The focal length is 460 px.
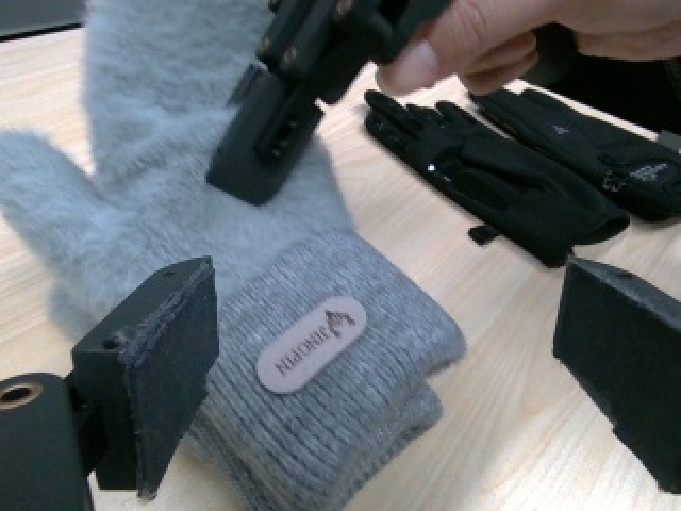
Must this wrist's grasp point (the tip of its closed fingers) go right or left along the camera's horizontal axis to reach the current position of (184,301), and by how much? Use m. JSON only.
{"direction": "left", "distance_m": 0.039}

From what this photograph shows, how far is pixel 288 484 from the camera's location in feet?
0.42

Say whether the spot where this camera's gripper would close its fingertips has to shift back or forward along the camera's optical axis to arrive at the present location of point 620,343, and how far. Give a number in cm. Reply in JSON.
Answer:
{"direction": "back", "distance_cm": 3.5}

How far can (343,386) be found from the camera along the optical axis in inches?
5.32

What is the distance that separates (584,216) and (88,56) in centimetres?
27.9

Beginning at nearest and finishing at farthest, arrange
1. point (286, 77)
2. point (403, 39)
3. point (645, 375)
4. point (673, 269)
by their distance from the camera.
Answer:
point (645, 375) → point (403, 39) → point (286, 77) → point (673, 269)

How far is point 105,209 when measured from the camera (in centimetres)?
15.5

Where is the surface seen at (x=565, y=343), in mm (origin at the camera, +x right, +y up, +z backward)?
(46, -18, -93)

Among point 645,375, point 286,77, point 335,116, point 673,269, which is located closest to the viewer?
point 645,375

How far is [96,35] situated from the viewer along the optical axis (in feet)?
0.54

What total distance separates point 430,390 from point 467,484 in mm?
40

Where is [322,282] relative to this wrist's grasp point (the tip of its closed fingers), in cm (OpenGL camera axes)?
(-1.7, -0.1, -3.6)

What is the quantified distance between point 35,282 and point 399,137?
0.26 meters

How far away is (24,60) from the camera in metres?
0.41

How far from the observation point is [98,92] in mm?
163

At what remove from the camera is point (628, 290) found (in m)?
0.08

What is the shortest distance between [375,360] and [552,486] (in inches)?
4.24

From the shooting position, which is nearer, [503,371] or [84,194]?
[84,194]

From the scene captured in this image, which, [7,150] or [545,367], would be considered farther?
[545,367]

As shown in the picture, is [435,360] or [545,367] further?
[545,367]

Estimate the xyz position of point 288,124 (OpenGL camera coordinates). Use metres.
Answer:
(-0.017, 0.042, -0.149)

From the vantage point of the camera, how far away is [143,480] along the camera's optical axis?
0.229 ft

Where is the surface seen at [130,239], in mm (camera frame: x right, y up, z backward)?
(-67, 5, -149)

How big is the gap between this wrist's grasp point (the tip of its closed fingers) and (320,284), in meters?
0.04

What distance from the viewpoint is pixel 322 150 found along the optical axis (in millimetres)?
177

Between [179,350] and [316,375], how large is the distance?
0.06 meters

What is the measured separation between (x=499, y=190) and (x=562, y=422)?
16.2cm
